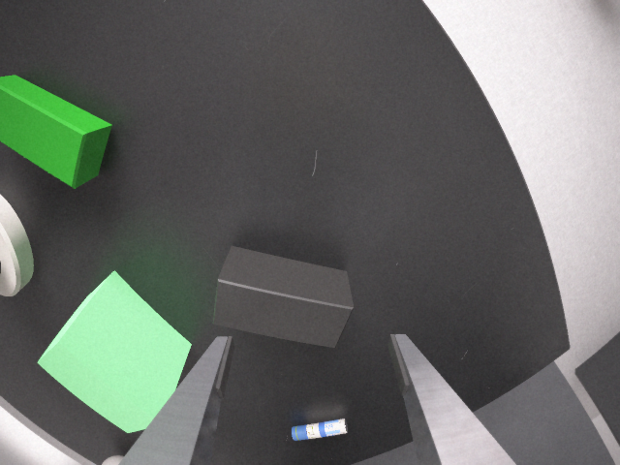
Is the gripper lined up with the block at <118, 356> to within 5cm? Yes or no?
no
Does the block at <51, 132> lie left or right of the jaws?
left
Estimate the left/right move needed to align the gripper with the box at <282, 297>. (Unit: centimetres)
left by 1.3
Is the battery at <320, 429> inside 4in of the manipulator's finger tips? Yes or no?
no
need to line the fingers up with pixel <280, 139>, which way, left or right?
left
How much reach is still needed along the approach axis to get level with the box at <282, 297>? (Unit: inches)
0.5
